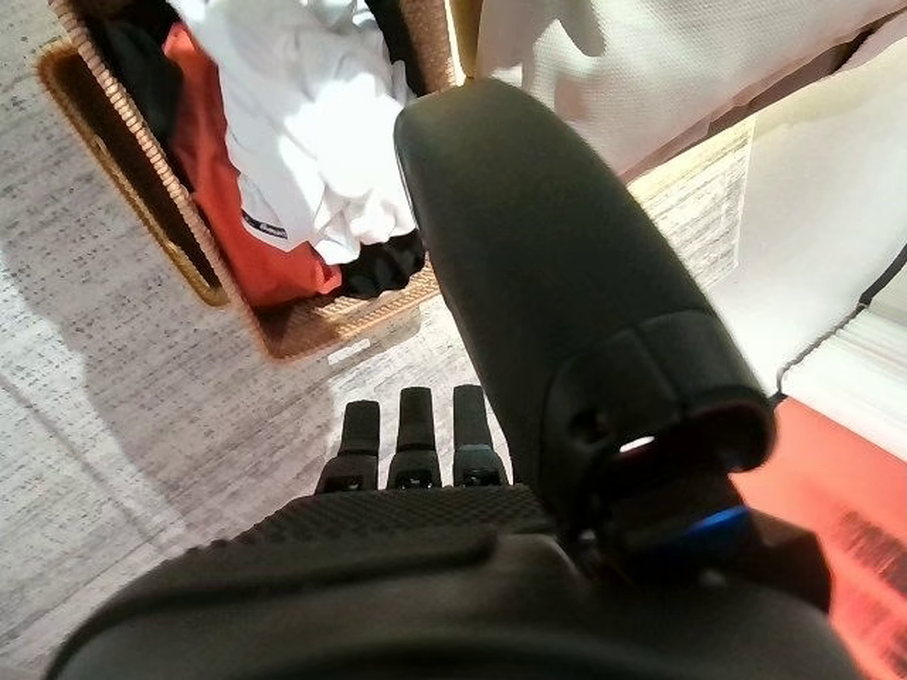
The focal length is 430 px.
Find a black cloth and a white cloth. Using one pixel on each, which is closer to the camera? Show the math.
Black cloth: at (383, 268), depth ≈ 59.2 cm
White cloth: at (316, 95), depth ≈ 42.6 cm
Depths: 42.6 < 59.2
Closer: white cloth
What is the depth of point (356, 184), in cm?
47.5
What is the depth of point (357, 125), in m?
0.450
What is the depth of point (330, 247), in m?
0.524
